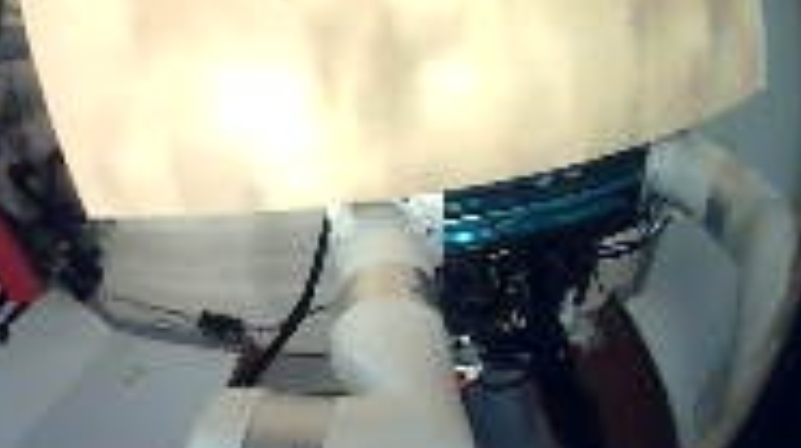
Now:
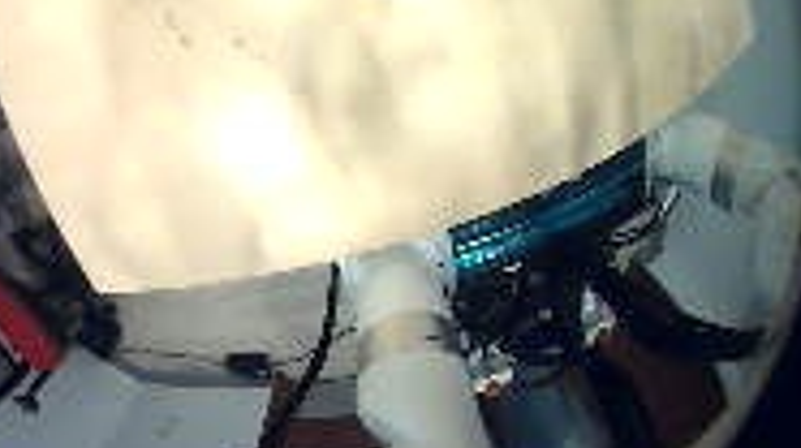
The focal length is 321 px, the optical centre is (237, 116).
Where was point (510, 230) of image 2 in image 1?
[502, 213]
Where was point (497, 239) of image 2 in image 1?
[488, 220]
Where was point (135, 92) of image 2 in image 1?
[159, 16]
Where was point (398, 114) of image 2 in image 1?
[411, 69]
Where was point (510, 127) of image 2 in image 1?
[517, 103]
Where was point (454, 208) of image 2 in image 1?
[454, 173]
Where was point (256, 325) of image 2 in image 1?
[234, 288]
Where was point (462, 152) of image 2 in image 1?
[468, 119]
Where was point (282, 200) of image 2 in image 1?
[286, 139]
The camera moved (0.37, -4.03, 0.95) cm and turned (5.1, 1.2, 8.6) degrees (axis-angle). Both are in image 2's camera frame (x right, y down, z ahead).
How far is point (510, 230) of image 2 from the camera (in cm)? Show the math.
Match in image 1: (502, 213)
Lens distortion: too large to triangulate
Depth ~ 31.4 cm
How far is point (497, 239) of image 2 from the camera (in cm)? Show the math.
Match in image 1: (488, 220)
Lens distortion: too large to triangulate
Depth ~ 32.0 cm
